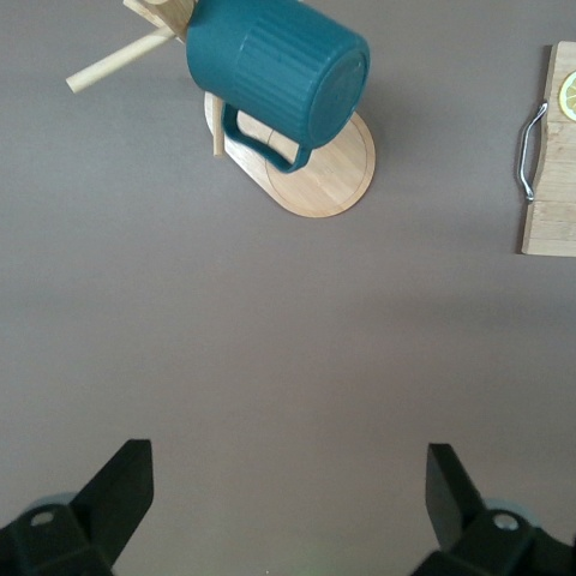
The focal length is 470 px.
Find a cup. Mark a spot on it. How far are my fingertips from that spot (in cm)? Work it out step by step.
Where the fingertips would meet: pixel (291, 469), depth ~ 16.4 cm
Cup: pixel (281, 63), depth ~ 27.7 cm
Forward = object depth - fingertip depth = 27.7 - 16.4 = 11.3 cm
Right of the fingertips ~ -1.3 cm
Down from the fingertips ~ -20.0 cm
Distance = sqrt(forward**2 + right**2 + down**2) = sqrt(11.3**2 + (-1.3)**2 + (-20.0)**2) = 23.0 cm
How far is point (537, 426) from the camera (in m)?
0.633
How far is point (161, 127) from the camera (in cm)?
54.6
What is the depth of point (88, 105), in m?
0.540
